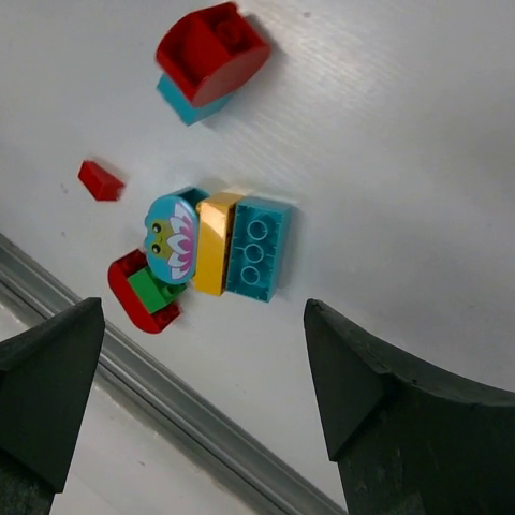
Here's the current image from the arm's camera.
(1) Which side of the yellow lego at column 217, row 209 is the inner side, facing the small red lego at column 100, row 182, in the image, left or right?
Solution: Left
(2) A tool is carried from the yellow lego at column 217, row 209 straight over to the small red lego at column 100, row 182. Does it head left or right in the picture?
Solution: Left
